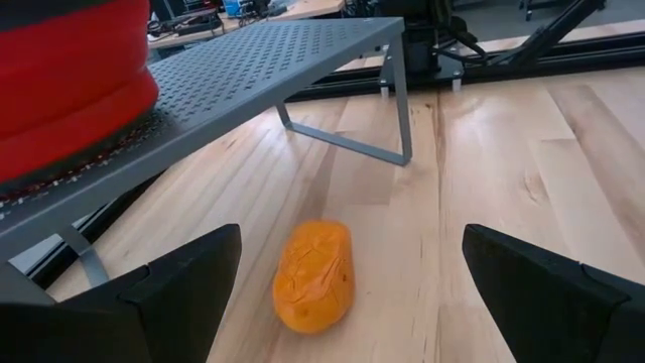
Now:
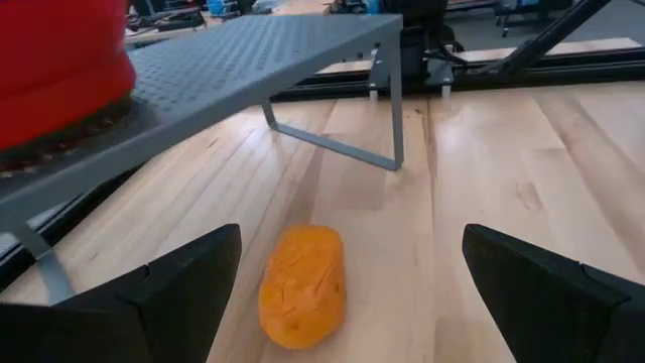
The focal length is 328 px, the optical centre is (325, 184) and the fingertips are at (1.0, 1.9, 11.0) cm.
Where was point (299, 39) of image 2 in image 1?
[305, 47]
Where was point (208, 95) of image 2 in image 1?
[221, 105]
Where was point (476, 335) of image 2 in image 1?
[477, 319]
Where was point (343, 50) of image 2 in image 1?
[343, 57]
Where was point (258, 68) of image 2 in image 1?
[266, 77]
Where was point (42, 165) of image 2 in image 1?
[82, 175]
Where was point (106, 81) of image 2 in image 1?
[130, 99]
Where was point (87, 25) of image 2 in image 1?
[115, 53]
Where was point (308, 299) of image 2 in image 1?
[316, 288]
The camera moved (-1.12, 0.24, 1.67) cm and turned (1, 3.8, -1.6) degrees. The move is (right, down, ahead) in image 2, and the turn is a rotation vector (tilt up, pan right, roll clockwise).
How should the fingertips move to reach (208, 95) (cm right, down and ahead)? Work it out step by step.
Match in image 1: (221, 105)
Lens distortion: small
Corrected for the turn = (221, 105) rotated by (-1, -3.8, 1.6) degrees = (199, 106)
Parallax in y = 106 - 95 = 11 px
Pixels from centre = 106 - 184 = -78 px
Depth = (focal length * move down - pixels from centre * move ahead) / parallax = (328 * 0.24 - (-78) * 1.67) / 11 = (78.72 - (-130.26)) / 11 = 208.98 / 11 = 19.0 cm
Right of the camera = (x - centre x) * depth / focal length = (208 - 325) * 19.0 / 328 = -6.8 cm
Down from the camera = (y - centre y) * depth / focal length = (95 - 184) * 19.0 / 328 = -5.2 cm
From the fingertips = (right, down, depth) - fingertips = (-6.8, -5.2, 19.0) - (1.0, 1.9, 11.0) = (-7.8, -7.1, 8.0) cm
Is that point where the fingertips would close? no
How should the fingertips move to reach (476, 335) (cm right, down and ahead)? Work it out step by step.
Match in image 1: (477, 319)
Lens distortion: small
Corrected for the turn = (477, 319) rotated by (-1, -3.8, 1.6) degrees = (449, 326)
Parallax in x = 449 - 476 = -27 px
Pixels from centre = 449 - 325 = 124 px
Depth = (focal length * move right - pixels from centre * move ahead) / parallax = (328 * (-1.12) - 124 * 1.67) / (-27) = (-367.36 - 207.08) / (-27) = -574.44 / (-27) = 21.3 cm
Right of the camera = (x - centre x) * depth / focal length = (476 - 325) * 21.3 / 328 = 9.8 cm
Down from the camera = (y - centre y) * depth / focal length = (335 - 184) * 21.3 / 328 = 9.8 cm
From the fingertips = (right, down, depth) - fingertips = (9.8, 9.8, 21.3) - (1.0, 1.9, 11.0) = (8.8, 7.9, 10.3) cm
Is that point where the fingertips would close? no
